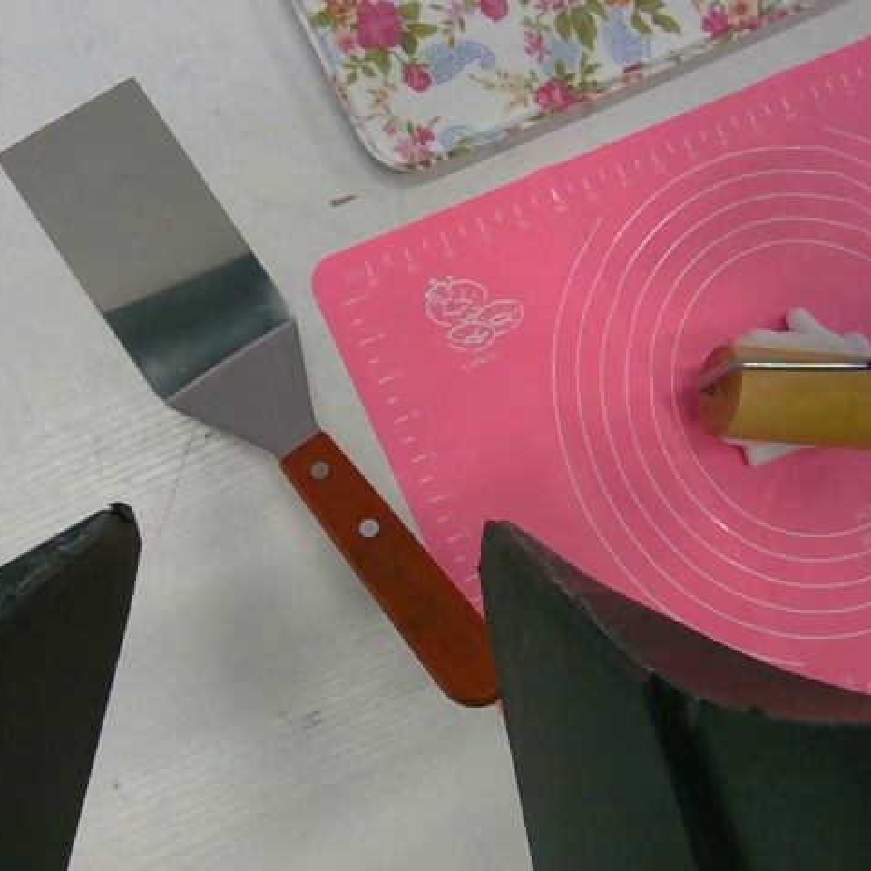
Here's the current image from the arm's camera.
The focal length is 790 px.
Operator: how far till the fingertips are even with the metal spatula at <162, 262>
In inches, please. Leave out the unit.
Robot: 7.9
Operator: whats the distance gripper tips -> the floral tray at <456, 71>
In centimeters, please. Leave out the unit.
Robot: 29.8
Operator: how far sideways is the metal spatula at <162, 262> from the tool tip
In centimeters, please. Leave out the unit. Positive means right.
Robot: -7.2
